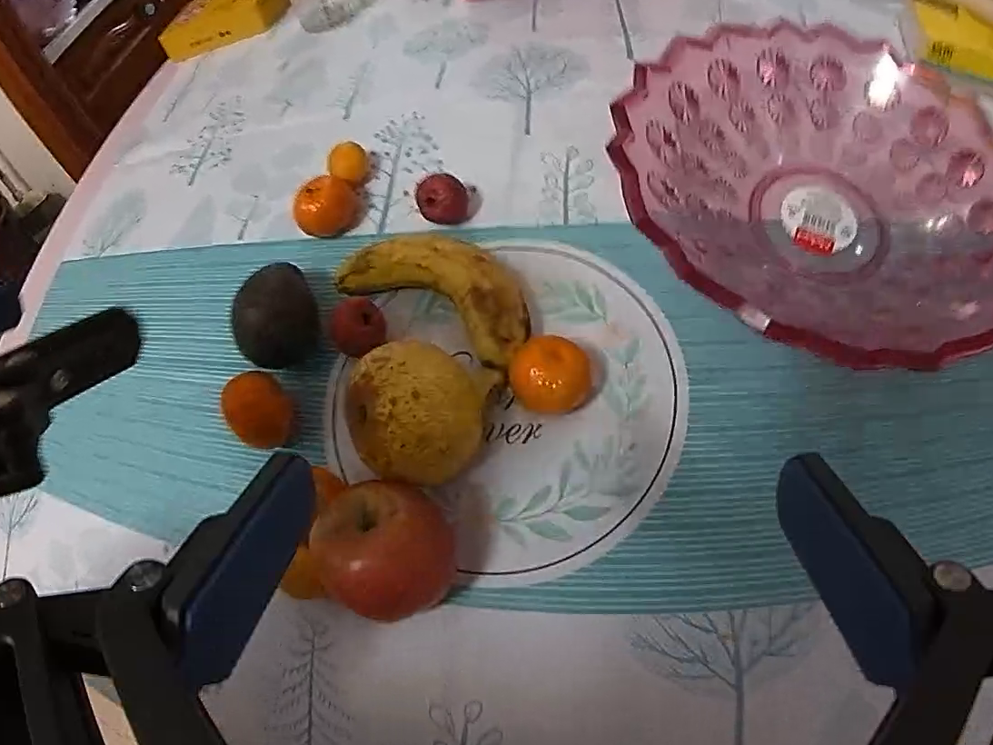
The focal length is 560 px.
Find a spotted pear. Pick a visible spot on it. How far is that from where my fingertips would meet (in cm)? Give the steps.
Where the fingertips would meet: at (551, 447), depth ≈ 12.9 cm
Spotted pear: at (413, 411), depth ≈ 23.6 cm
Forward = object depth - fingertip depth = 23.6 - 12.9 = 10.7 cm
Right of the fingertips ≈ -5.9 cm
Down from the fingertips ≈ 1.5 cm
Distance = √(forward² + right² + down²) = √(10.7² + (-5.9)² + 1.5²) = 12.3 cm
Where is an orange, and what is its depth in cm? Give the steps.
Location: (551, 373)
Opposite edges: (508, 363), (596, 388)
Apparent size = √((596 - 508)² + (388 - 363)²) = 91 px
Physical size ≈ 4.6 cm
Distance = focal length × physical size / apparent size = 560 × 4.6 / 91 = 28.3 cm
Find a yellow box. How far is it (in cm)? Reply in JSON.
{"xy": [226, 14], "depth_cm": 56.2}
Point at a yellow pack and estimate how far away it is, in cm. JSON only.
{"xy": [972, 42], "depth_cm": 35.3}
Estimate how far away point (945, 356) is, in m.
0.204
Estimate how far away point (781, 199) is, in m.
0.344
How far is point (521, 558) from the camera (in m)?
0.250
